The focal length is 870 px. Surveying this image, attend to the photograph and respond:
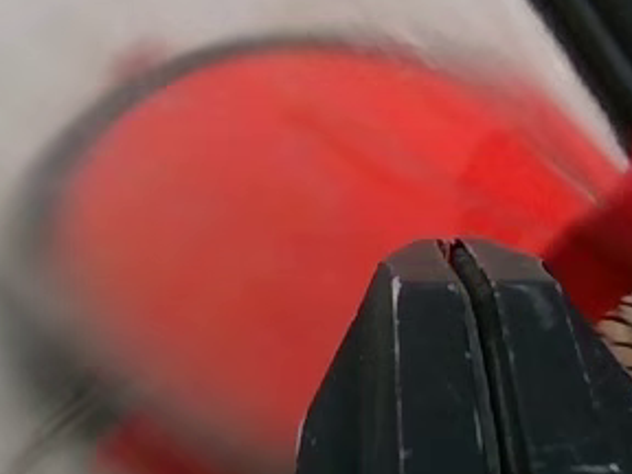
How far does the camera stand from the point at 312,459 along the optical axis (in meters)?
0.068

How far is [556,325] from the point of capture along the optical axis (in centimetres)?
7.3

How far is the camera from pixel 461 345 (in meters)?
0.070

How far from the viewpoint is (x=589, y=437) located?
0.064 m

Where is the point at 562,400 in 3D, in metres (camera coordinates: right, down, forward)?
(0.019, 0.013, 0.066)

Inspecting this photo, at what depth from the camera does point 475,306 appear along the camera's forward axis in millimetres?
76

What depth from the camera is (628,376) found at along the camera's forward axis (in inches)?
2.75

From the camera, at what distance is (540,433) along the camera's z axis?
0.063 meters

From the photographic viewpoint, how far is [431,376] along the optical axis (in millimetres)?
67

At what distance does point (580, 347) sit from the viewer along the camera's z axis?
0.235 feet
